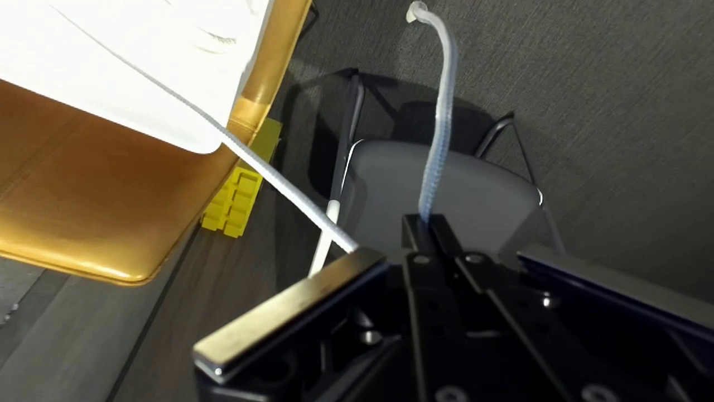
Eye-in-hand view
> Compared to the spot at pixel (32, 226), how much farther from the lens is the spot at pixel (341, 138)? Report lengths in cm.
58.8 centimeters
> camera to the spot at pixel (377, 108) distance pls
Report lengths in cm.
136.0 centimeters
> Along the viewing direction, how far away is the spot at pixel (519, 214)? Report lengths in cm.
104.4 centimeters
